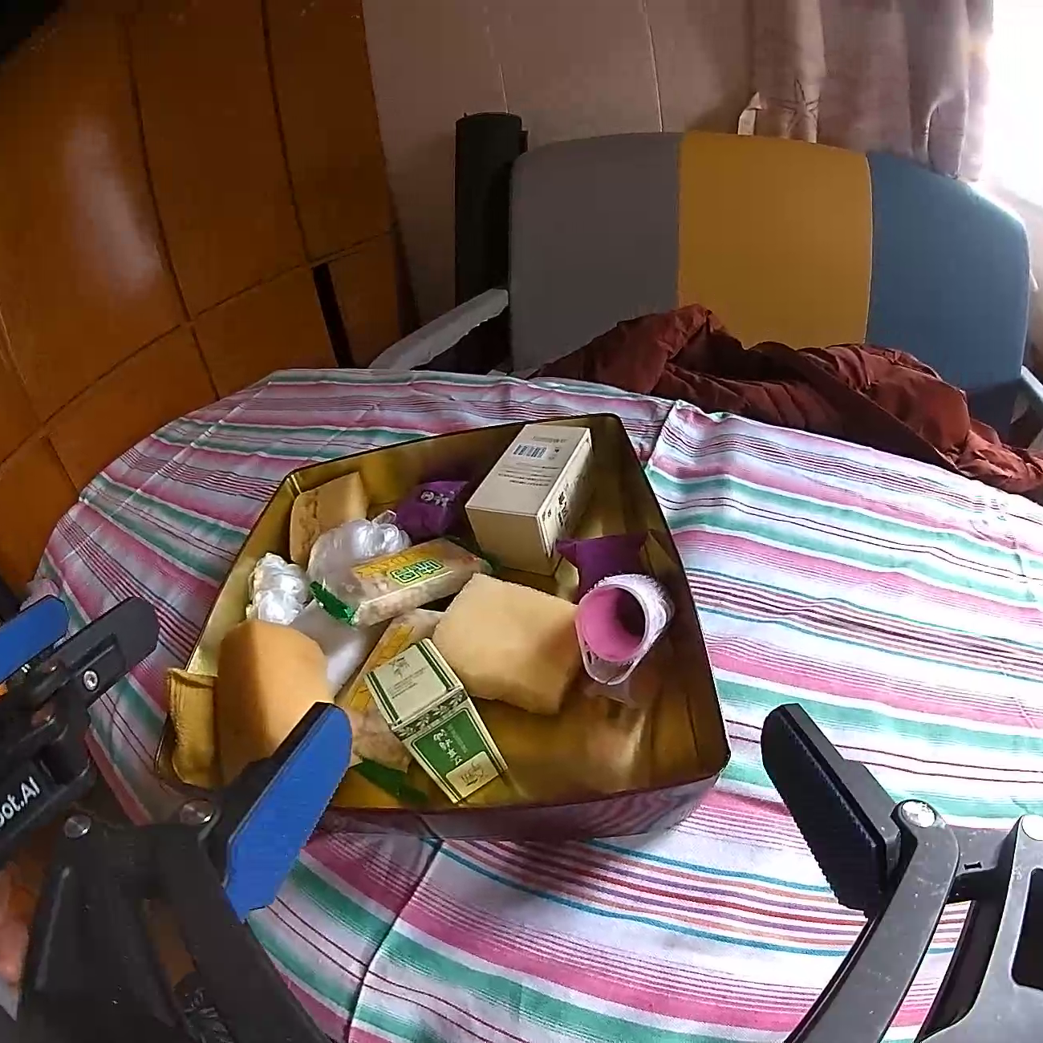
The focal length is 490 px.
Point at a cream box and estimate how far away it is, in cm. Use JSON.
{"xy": [534, 498], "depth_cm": 29.0}
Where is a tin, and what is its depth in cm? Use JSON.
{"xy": [526, 819], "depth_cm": 16.8}
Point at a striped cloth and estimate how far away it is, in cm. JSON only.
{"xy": [919, 610], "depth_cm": 26.2}
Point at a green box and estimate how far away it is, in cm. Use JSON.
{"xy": [438, 723], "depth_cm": 16.7}
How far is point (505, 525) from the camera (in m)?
0.293
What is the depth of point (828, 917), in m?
0.148
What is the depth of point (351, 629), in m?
0.255
